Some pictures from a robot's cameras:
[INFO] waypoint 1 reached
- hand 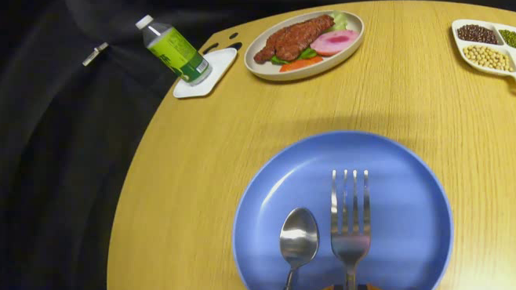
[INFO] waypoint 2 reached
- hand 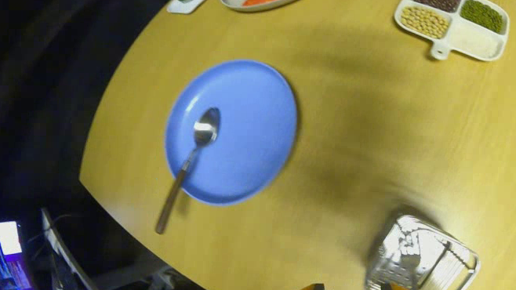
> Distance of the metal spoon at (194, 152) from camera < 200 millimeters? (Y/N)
N
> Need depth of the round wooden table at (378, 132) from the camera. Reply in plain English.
Approximately 272 millimeters.
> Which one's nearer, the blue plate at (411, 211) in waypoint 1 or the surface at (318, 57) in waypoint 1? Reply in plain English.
That would be the blue plate at (411, 211) in waypoint 1.
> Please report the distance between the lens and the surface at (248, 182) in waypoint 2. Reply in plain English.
Roughly 325 millimeters.
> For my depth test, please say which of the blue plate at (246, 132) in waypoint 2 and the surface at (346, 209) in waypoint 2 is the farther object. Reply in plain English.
It would be the blue plate at (246, 132) in waypoint 2.
